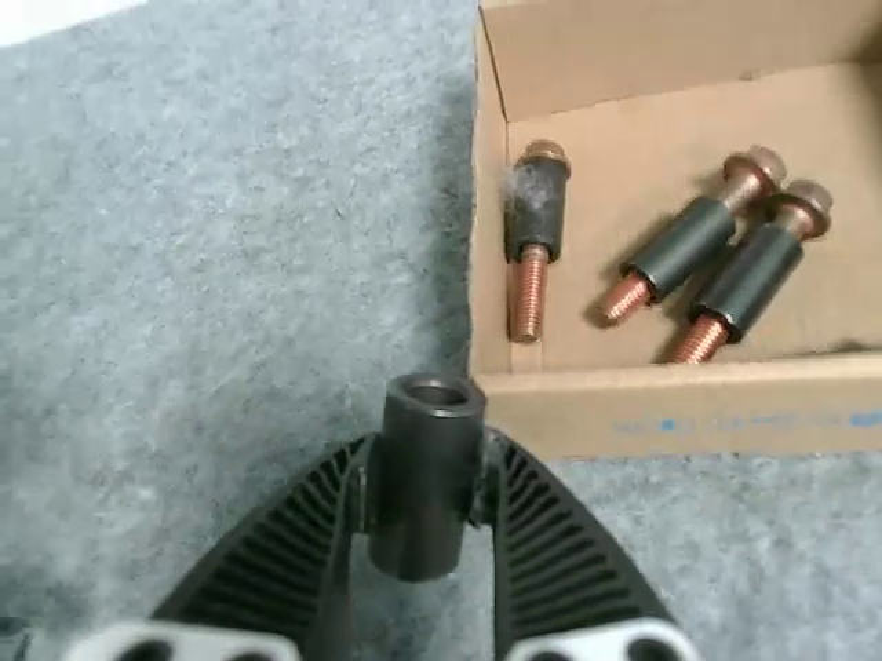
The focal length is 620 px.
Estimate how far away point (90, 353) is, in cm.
24.7
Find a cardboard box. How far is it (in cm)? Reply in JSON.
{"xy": [662, 413], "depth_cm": 14.5}
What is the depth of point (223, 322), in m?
0.237
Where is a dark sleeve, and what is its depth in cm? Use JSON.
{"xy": [421, 482], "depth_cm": 11.5}
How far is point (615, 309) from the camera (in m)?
0.185
